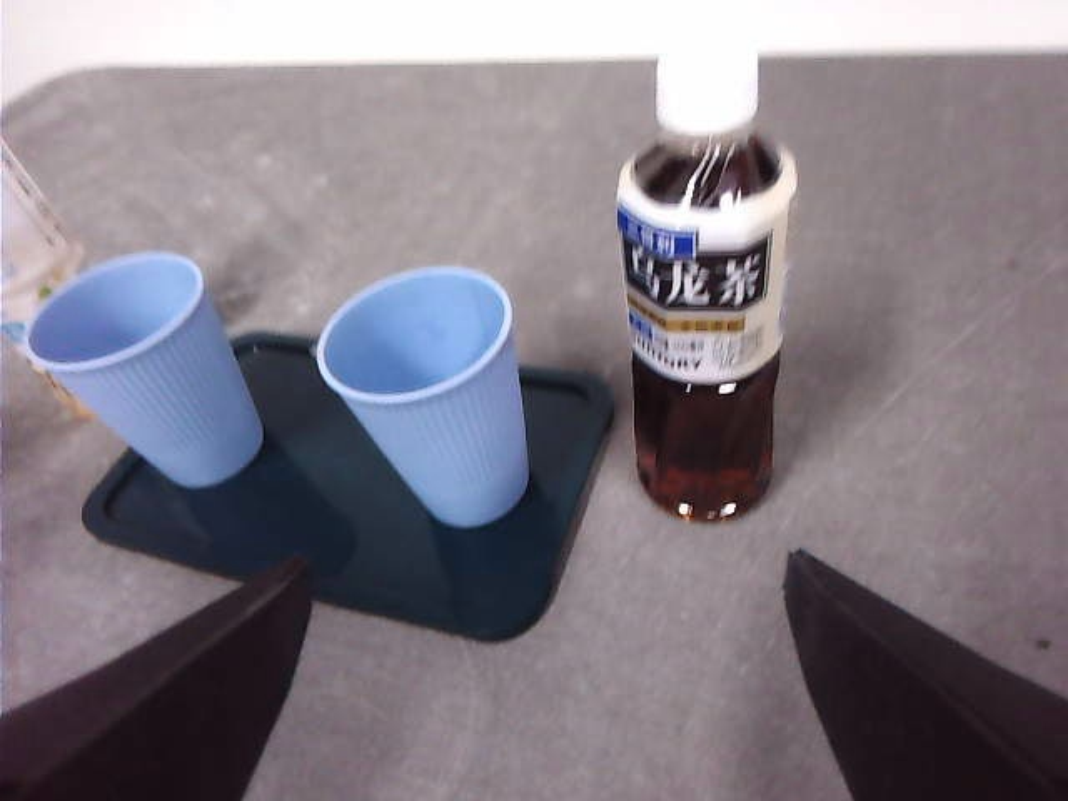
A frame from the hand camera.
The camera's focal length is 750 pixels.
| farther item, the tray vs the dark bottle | The tray. |
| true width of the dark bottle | 6 cm. |
